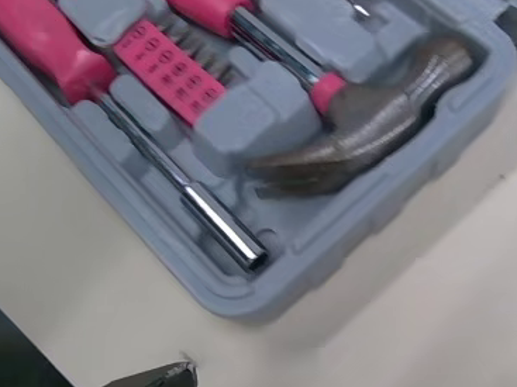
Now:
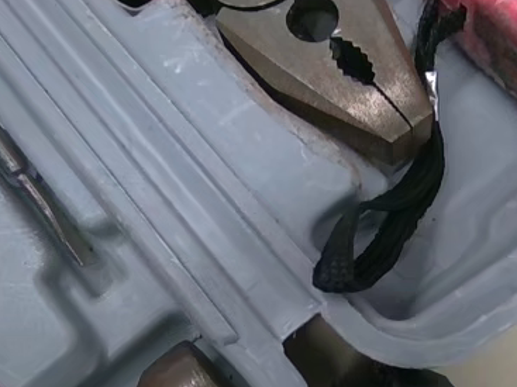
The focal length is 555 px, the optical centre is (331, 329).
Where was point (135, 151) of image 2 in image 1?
out of view
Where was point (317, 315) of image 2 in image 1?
[510, 6]
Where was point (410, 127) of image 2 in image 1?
out of view
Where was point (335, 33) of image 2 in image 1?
out of view
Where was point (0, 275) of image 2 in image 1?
[331, 18]
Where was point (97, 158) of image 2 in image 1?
out of view
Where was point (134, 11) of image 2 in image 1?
out of view
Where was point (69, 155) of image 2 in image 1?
out of view
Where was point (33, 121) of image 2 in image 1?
out of view
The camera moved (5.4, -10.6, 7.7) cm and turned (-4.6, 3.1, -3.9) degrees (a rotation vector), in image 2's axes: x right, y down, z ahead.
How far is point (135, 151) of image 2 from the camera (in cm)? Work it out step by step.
Match in image 1: out of view, so can't triangulate
Estimated depth ≈ 9.2 cm
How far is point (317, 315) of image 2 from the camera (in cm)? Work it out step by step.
Match in image 1: (510, 6)
Lens distortion: small
With the camera's turn undone = (510, 6) rotated by (4.6, -3.1, 3.9) degrees = (509, -38)
Parallax in y = -38 − 315 = -353 px
Pixels from centre = -38 − 329 = -367 px
Depth = (focal length × move down − pixels from centre × move ahead) ÷ parallax = (555 × (-10.6) − (-367) × 7.7) ÷ (-353) = (-5883 − (-2825.9)) ÷ (-353) = -3057.1 ÷ (-353) = 8.7 cm
